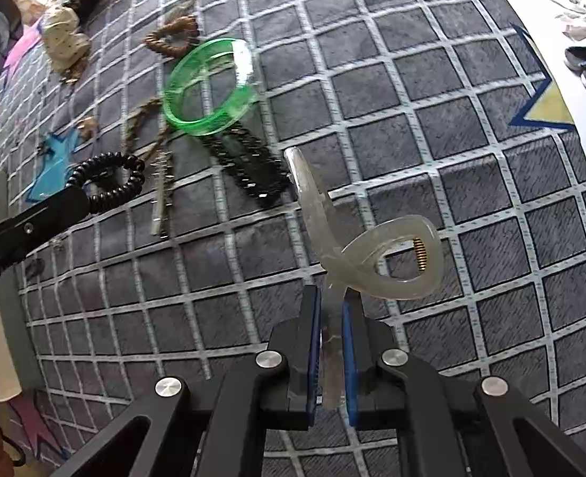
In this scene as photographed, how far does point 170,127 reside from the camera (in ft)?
0.744

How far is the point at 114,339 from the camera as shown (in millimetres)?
236

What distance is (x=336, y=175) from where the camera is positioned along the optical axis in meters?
0.189

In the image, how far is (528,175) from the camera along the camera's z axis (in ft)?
0.496

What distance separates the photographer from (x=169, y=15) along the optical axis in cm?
24.6

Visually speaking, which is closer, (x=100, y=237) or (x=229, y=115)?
(x=229, y=115)

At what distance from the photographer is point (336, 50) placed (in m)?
0.193

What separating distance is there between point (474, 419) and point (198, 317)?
7.28 inches

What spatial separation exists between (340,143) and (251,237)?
79mm

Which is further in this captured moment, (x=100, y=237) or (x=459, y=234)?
(x=100, y=237)

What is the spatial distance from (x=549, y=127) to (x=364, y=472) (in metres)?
0.252

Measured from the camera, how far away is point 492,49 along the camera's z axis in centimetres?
16.1

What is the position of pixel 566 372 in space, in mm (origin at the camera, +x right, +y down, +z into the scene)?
(162, 87, 134)

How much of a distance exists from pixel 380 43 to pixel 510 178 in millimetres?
122

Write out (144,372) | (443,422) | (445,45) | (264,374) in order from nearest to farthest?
(443,422) → (264,374) → (445,45) → (144,372)

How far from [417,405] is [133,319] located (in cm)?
22.9

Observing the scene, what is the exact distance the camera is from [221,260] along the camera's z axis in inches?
8.18

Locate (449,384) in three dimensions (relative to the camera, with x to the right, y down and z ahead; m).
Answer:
(0.039, 0.038, 0.071)

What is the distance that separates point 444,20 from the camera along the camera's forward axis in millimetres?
171

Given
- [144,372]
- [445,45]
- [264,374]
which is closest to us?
[264,374]

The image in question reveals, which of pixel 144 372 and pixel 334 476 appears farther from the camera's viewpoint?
pixel 144 372

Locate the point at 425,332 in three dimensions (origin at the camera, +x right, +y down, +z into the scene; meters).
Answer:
(0.073, 0.054, 0.168)

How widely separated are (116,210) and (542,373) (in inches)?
12.84
